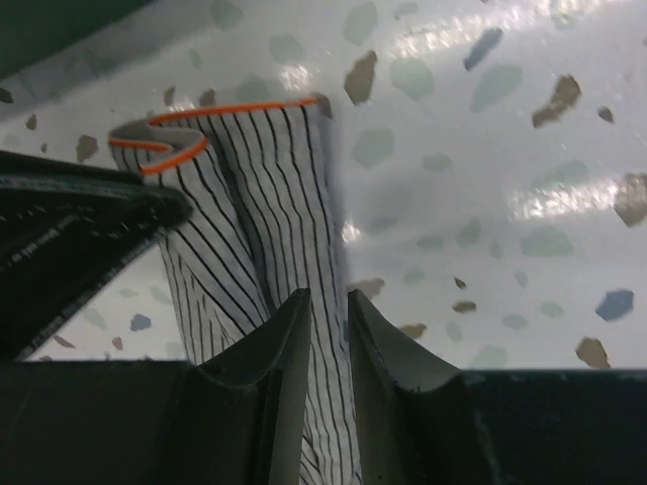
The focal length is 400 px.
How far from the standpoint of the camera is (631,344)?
0.555ft

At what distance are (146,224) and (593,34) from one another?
0.166 metres

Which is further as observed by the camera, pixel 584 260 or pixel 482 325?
pixel 482 325

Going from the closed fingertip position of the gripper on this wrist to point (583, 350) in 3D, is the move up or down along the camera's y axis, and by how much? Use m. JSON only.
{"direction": "down", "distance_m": 0.028}

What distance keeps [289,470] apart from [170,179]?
4.20 inches

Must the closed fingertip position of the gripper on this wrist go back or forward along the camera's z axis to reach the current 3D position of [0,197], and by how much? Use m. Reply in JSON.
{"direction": "back", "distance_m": 0.042}

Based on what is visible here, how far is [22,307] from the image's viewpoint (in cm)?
11.7

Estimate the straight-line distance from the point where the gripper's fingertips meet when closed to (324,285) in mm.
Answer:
45

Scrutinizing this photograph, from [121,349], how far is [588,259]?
274mm

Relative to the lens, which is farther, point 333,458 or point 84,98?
point 333,458

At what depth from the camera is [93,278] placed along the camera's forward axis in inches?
5.05

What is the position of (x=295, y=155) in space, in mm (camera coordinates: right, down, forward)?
(-15, -39, 167)

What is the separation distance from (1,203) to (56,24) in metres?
0.128

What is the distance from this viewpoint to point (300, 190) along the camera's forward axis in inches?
6.88

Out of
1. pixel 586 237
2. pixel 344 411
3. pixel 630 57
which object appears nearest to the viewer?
pixel 630 57

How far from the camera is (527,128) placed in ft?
0.492

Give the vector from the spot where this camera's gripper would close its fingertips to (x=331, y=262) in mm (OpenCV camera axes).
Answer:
(1, -11, 41)

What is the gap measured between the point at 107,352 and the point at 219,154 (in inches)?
7.22

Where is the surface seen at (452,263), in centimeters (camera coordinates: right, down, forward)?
(5.4, 0.7, 17.8)

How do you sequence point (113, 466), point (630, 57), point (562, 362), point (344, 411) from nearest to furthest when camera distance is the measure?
point (113, 466) < point (630, 57) < point (562, 362) < point (344, 411)

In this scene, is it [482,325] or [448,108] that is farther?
[482,325]

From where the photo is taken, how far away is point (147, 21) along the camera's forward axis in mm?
175

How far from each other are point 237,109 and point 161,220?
5.5 cm

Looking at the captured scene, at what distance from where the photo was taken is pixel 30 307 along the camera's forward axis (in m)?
0.118

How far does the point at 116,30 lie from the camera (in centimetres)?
18.1

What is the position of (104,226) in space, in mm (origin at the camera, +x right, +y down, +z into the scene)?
(-73, -7, 128)

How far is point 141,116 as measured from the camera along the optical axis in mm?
194
